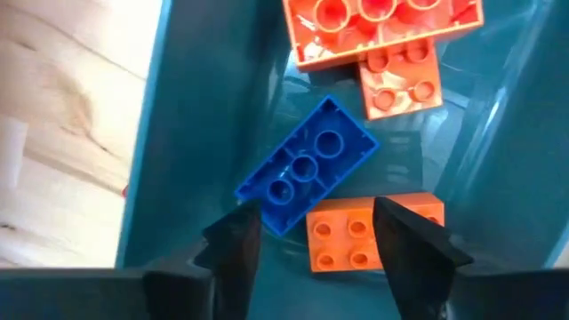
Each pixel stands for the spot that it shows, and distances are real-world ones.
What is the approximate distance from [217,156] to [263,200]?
31 millimetres

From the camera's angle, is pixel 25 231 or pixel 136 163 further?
pixel 25 231

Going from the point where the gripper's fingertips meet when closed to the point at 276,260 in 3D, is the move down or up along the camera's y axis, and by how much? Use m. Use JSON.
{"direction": "down", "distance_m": 0.038}

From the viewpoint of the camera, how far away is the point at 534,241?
0.109 m

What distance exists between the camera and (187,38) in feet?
0.272

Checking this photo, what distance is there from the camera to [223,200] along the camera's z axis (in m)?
0.142

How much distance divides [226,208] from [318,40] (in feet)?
0.292

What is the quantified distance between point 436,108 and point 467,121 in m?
0.016

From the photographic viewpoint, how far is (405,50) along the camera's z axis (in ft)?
0.378

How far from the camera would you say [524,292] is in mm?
44

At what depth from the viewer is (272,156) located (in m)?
0.132

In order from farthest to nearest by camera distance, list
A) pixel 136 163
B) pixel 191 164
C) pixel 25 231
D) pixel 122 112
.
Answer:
pixel 25 231 → pixel 122 112 → pixel 191 164 → pixel 136 163

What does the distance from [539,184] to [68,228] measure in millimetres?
254

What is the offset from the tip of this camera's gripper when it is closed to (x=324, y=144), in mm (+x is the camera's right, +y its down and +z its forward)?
(6, -27, 21)

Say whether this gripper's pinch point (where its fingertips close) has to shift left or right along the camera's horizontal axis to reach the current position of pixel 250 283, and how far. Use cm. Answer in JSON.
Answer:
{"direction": "left", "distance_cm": 2.2}

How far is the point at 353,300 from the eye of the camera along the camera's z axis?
0.152m

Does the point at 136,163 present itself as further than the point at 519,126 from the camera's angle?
No

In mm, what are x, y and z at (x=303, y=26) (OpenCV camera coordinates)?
(6, -51, 107)

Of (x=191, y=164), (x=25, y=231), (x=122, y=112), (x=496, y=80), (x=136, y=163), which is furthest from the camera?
(x=25, y=231)

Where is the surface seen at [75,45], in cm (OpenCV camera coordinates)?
(-12.0, -6.6, 16.1)

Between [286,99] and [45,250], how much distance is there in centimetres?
18.8

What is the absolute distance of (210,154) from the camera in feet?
0.390

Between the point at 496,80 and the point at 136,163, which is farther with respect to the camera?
the point at 496,80

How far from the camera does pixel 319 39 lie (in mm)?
108

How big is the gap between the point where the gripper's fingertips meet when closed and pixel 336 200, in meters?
0.044

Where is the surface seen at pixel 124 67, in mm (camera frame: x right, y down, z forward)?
(-91, -53, 160)

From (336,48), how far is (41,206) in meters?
0.205
